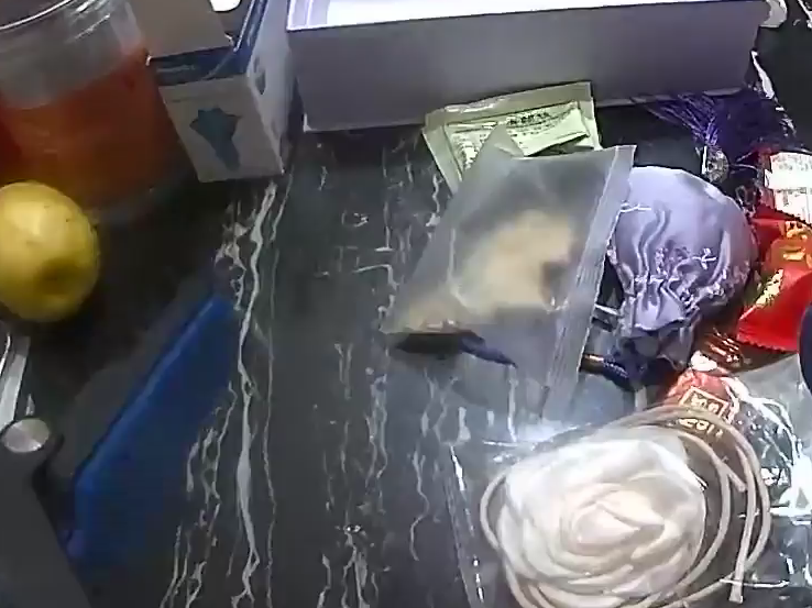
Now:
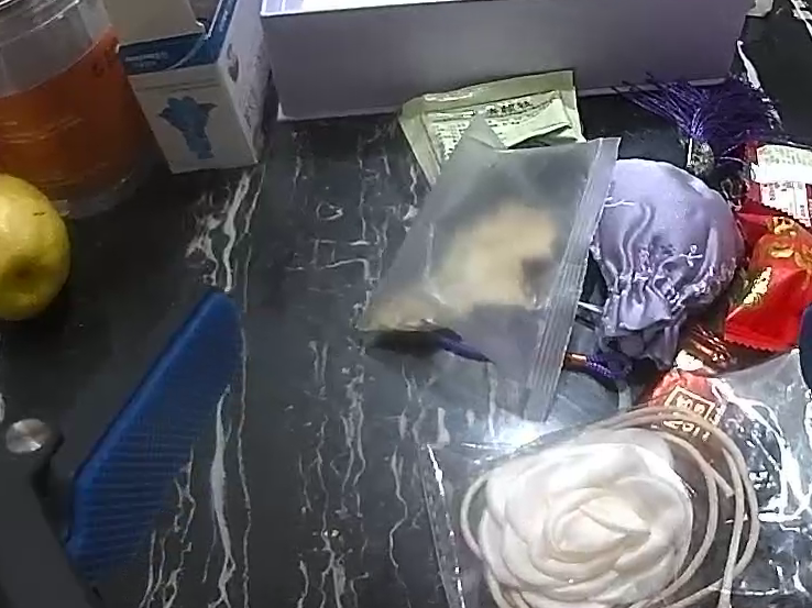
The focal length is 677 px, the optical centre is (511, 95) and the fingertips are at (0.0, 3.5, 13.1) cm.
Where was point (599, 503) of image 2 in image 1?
[614, 497]
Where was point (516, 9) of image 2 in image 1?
[536, 22]
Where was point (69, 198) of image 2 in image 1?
[100, 206]
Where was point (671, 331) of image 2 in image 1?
[686, 332]
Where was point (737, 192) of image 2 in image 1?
[751, 198]
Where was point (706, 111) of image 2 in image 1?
[721, 120]
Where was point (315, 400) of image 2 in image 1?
[339, 400]
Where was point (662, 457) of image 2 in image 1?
[676, 453]
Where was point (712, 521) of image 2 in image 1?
[725, 516]
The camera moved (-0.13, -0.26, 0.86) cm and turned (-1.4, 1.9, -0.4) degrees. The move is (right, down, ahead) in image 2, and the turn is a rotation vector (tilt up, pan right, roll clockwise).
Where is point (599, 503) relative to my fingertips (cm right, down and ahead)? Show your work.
Match in image 1: (614, 497)
Lens distortion: noticeable, but triangulation still works here
With the camera's turn undone = (614, 497) rotated by (1.4, -1.9, 0.4) degrees = (587, 474)
Disparity in y = 474 - 503 = -29 px
Pixels from centre = 474 - 95 = 379 px
Depth = (focal length * move down - pixels from centre * move ahead) / disparity = (677 * (-0.26) - 379 * 0.86) / (-29) = (-176.02 - 325.94) / (-29) = -501.96 / (-29) = 17.3 cm
Right of the camera: about 2.6 cm
Down from the camera: about 12.1 cm
Offset = (right, down, depth) - fingertips = (2.6, 12.1, 17.3) - (0.0, 3.5, 13.1) = (2.6, 8.6, 4.2) cm
Between the fingers? no
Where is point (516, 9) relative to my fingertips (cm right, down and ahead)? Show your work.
Match in image 1: (536, 22)
Lens distortion: small
With the camera's turn undone = (536, 22) rotated by (1.4, -1.9, 0.4) degrees = (514, 5)
Disparity in y = 5 - 9 = -4 px, too small to triangulate
Estimated depth: about 28.5 cm
Right of the camera = (x - centre x) * depth / focal length = (516 - 511) * 28.5 / 677 = 0.2 cm
Down from the camera = (y - centre y) * depth / focal length = (9 - 95) * 28.5 / 677 = -3.6 cm
Offset = (right, down, depth) - fingertips = (0.2, -3.6, 28.5) - (0.0, 3.5, 13.1) = (0.2, -7.1, 15.4) cm
Between the fingers? no
